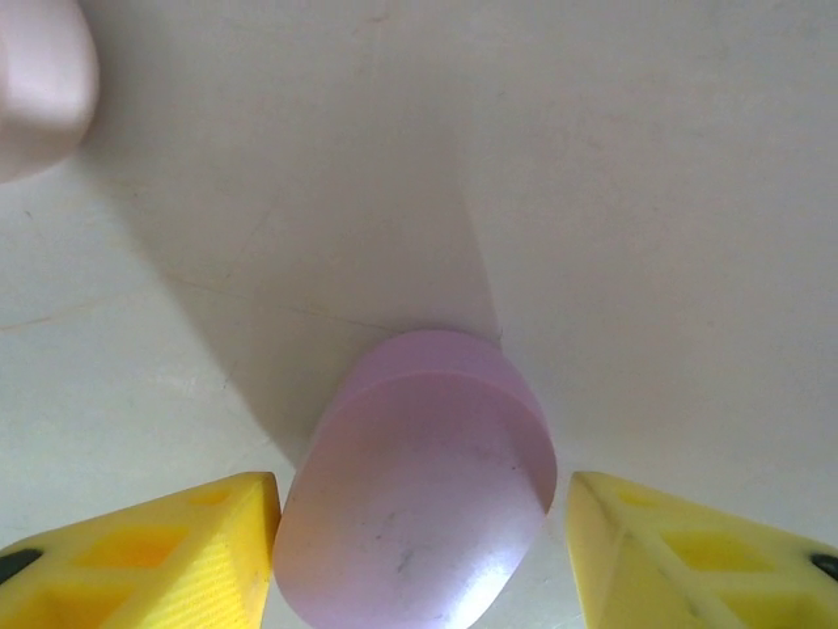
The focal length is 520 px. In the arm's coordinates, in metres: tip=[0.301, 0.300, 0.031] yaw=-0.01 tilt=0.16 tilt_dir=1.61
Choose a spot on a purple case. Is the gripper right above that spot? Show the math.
Purple case: pixel (419, 498)
Spot straight below the gripper: (423, 498)
Gap right in the picture ~ 0.000 m
Gap up in the picture ~ 0.008 m
Picture right, in the arm's axes = (cos(yaw), sin(yaw)) = (cos(-0.01), sin(-0.01)) = (1.000, -0.010)
Picture up, in the arm's axes = (-sin(yaw), cos(yaw)) = (0.010, 1.000)
Move = gap right * picture right + gap up * picture up = 0.000 * (1.000, -0.010) + 0.008 * (0.010, 1.000) = (0.000, 0.008) m
New position = tip + move = (0.301, 0.300) + (0.000, 0.008) = (0.301, 0.308) m
Distance to move = sqrt(0.000**2 + 0.008**2) = 0.008 m
Lined up (within 0.02 m)? 0.008 < 0.02, so yes
